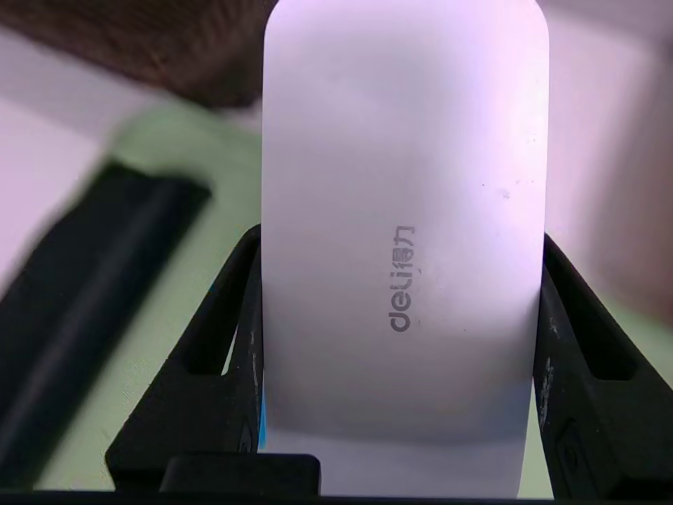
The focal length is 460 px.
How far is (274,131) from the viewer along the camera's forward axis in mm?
102

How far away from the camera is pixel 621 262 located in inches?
9.79

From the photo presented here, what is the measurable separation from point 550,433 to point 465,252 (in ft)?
0.137

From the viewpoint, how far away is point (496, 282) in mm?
102

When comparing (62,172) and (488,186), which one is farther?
(62,172)

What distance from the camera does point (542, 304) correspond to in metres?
0.103

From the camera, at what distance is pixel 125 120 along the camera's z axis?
0.993 ft

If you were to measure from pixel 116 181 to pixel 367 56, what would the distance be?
0.200 meters

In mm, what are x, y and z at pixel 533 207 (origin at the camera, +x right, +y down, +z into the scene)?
(44, -10, 101)

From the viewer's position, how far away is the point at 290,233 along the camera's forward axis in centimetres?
10.4

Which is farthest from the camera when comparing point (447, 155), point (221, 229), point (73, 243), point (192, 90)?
point (221, 229)

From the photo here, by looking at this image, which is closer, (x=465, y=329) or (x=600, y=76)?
(x=465, y=329)

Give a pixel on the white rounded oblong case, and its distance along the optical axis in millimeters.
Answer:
(403, 176), 101 millimeters

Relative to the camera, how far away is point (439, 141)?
0.328ft

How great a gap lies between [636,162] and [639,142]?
0.014 meters

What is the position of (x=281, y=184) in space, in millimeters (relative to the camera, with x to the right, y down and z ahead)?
(-12, -15, 103)

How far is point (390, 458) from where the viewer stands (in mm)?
108

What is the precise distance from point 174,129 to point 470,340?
0.246 meters
